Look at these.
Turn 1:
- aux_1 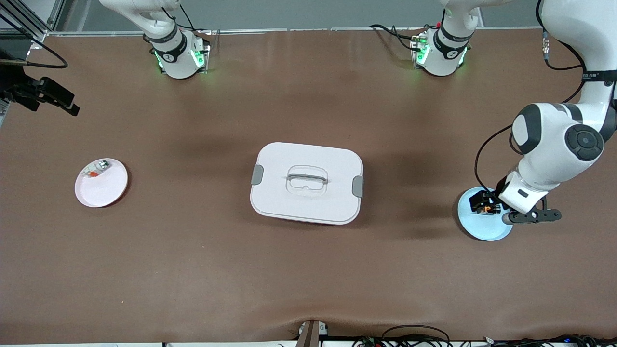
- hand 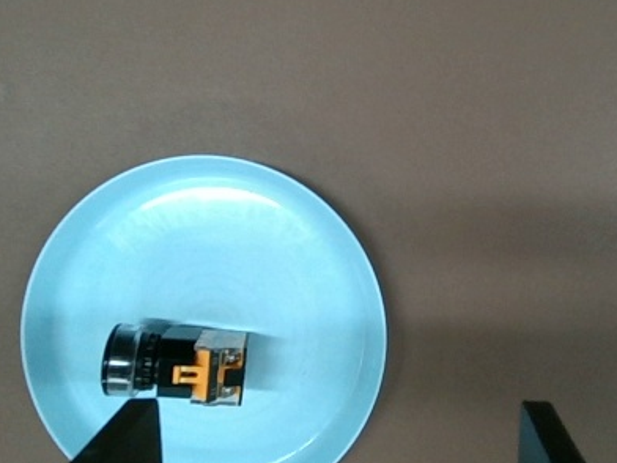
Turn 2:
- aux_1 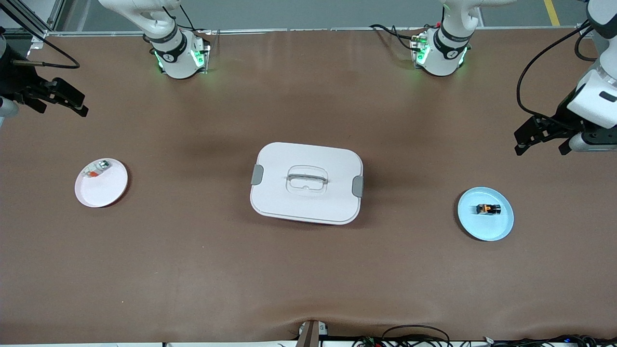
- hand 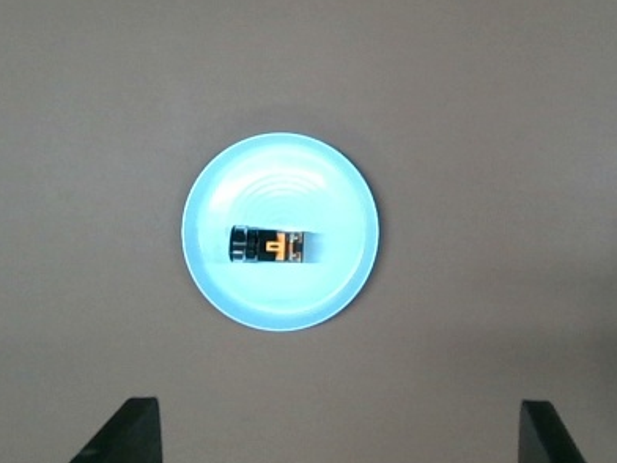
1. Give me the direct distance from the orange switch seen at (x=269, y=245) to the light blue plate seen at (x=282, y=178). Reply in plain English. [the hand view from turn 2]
The straight-line distance between the orange switch seen at (x=269, y=245) and the light blue plate seen at (x=282, y=178) is 7.0 cm.
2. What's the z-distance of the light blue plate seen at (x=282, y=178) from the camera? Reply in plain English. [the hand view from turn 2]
From where the picture was taken, the light blue plate seen at (x=282, y=178) is about 59.1 cm away.
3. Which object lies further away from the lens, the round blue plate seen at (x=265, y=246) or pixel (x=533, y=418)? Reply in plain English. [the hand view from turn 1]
Measured from the camera, the farther of the round blue plate seen at (x=265, y=246) and pixel (x=533, y=418) is the round blue plate seen at (x=265, y=246).
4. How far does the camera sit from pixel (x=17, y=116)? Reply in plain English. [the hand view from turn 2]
Seen from the camera, pixel (x=17, y=116) lies at a depth of 63.6 cm.
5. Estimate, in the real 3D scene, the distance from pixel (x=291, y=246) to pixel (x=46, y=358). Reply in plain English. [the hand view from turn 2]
As the crow flies, pixel (x=291, y=246) to pixel (x=46, y=358) is 27.5 cm.
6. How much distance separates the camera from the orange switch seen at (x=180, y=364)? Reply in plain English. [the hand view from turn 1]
The z-distance from the camera to the orange switch seen at (x=180, y=364) is 30.2 cm.
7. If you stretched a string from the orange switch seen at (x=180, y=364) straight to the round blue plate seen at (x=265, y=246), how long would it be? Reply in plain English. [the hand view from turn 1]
The segment joining the orange switch seen at (x=180, y=364) and the round blue plate seen at (x=265, y=246) has a length of 7.1 cm.
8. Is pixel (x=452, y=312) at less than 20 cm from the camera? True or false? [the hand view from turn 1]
False
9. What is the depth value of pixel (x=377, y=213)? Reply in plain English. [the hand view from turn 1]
The distance between the lens and pixel (x=377, y=213) is 32.4 cm.
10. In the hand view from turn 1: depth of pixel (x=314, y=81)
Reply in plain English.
The z-distance from the camera to pixel (x=314, y=81) is 32.3 cm.
